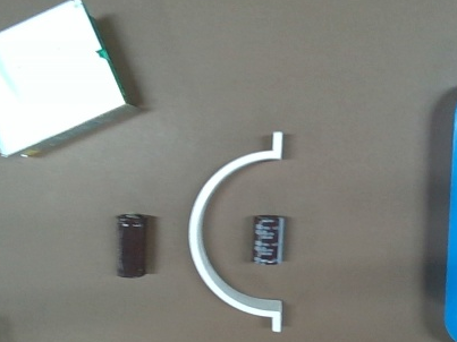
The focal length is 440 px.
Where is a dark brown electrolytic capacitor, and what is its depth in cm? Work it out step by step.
Location: (130, 224)
Endpoints: (132, 214), (132, 276)
Size in the image = 276 - 214 = 62 px
Physical size ≈ 6.3 cm
Distance from the camera = focal length × physical size / size in the image = 440 × 6.3 / 62 = 44.7 cm
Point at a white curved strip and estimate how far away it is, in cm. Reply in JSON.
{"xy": [257, 306], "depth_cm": 45.3}
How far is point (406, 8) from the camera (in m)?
0.41
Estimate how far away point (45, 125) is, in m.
0.41
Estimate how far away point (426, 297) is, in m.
0.46
